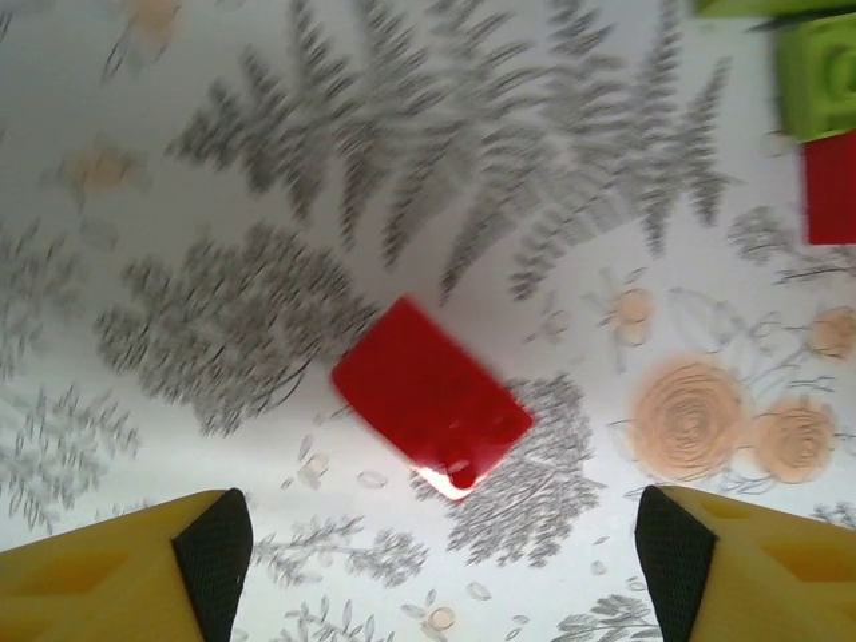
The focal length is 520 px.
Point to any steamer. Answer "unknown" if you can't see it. unknown
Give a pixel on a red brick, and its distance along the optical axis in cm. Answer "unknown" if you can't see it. (431, 397), 13.5 cm
